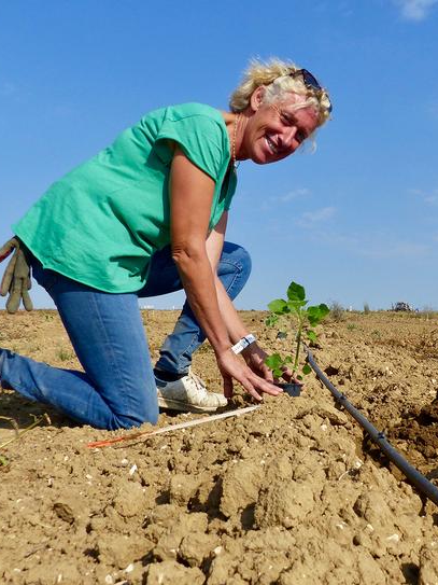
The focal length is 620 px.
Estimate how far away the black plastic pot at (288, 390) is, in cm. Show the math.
Edges: (277, 386), (302, 386)
True span ≈ 13.2 cm
Apparent span = 302 - 277 = 25 px
Distance = focal length * true span / apparent span = 620 * 13.2 / 25 = 327.4 cm
